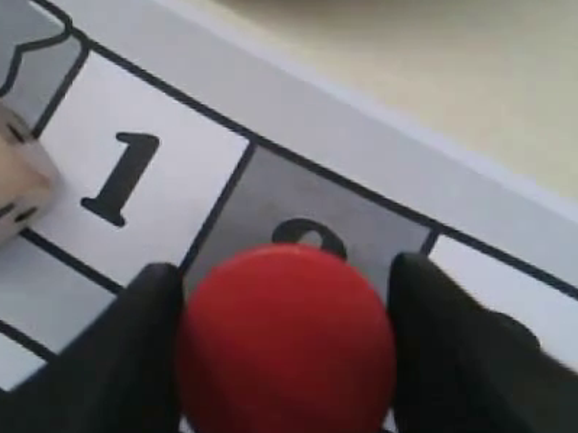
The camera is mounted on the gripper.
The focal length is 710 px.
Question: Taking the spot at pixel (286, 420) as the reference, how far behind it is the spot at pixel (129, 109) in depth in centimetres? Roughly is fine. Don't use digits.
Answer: Six centimetres

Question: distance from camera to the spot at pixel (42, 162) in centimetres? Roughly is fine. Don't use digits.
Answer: Sixteen centimetres

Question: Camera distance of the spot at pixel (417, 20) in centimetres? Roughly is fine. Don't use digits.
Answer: Seventeen centimetres

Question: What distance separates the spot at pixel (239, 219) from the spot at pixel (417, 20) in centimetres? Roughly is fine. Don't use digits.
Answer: Six centimetres

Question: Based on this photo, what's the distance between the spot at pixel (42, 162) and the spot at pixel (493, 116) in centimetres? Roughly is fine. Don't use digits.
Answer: Ten centimetres

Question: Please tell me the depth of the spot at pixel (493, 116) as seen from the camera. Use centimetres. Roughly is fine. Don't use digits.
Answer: Seventeen centimetres

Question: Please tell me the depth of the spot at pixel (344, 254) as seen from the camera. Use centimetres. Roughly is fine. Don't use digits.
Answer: Sixteen centimetres

